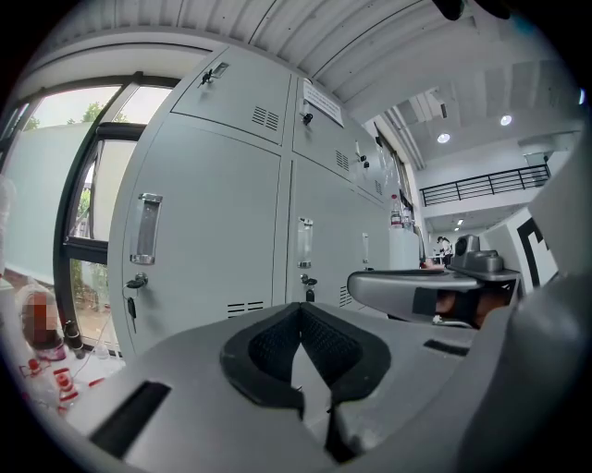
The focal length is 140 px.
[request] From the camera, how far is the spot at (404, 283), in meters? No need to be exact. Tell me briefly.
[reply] Somewhere near 0.08 m.
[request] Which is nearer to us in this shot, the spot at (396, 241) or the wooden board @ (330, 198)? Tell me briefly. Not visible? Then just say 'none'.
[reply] none
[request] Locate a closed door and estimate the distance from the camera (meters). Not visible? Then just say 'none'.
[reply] (204, 232), 0.20 m
